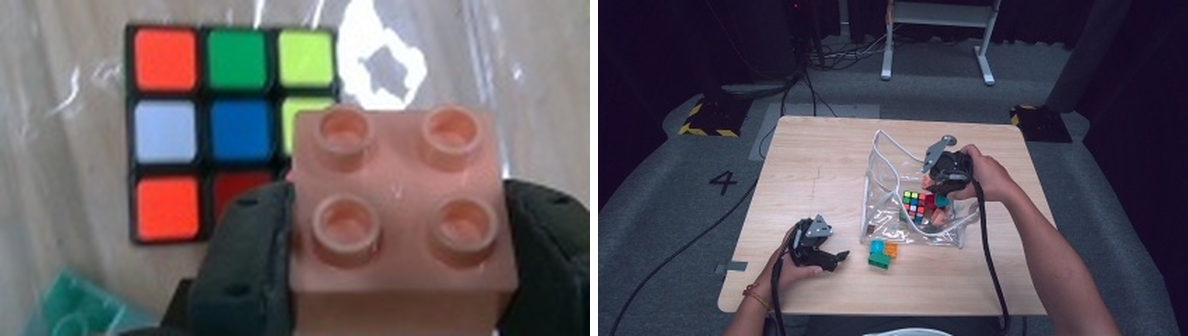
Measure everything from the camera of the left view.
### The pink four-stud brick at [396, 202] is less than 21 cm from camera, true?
yes

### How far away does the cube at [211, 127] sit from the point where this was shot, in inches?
That's 6.9 in.

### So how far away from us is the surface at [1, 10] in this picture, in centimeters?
The depth is 22.0 cm.

